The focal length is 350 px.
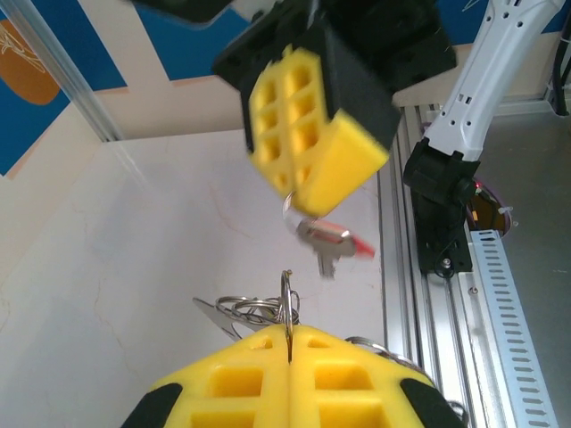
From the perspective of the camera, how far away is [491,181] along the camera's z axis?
591 millimetres

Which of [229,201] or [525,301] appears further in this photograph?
[229,201]

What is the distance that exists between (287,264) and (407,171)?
0.231 metres

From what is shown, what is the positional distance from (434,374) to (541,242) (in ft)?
0.842

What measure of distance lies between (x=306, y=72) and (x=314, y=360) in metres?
0.108

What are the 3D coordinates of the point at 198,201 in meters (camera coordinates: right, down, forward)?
(-0.176, -0.023, 0.706)

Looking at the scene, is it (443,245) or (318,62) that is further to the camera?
(443,245)

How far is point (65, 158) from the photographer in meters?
0.817

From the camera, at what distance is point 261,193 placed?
26.86 inches

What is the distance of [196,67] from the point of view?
0.763 meters

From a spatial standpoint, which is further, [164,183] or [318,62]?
[164,183]

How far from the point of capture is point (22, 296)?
635 millimetres

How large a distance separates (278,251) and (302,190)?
459mm

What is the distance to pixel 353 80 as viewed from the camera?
0.135 m

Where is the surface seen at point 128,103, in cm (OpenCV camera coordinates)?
(-38.9, -27.2, 86.3)

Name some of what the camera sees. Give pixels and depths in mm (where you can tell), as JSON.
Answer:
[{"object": "red key", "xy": [335, 242], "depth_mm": 142}, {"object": "keyring", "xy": [286, 294]}]

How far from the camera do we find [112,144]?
91.3 cm

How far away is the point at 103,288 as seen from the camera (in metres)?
0.611
